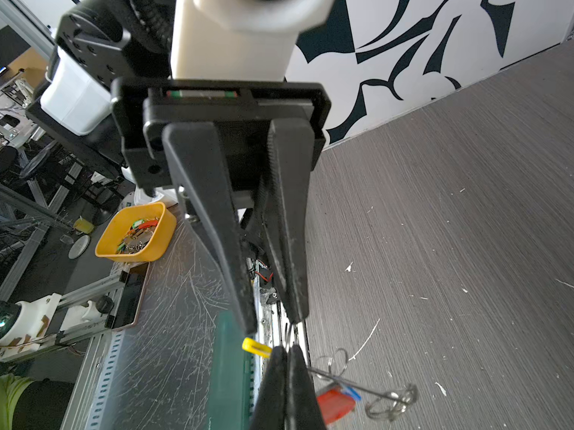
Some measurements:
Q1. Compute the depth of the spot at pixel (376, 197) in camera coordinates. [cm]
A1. 52.9 centimetres

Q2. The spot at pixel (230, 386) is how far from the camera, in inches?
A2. 16.5 inches

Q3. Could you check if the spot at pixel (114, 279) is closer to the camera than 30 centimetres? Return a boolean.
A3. false

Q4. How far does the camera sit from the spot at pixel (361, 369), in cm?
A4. 38.4 centimetres

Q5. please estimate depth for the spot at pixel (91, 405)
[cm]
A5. 54.1 centimetres

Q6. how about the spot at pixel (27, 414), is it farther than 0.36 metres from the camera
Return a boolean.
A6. true

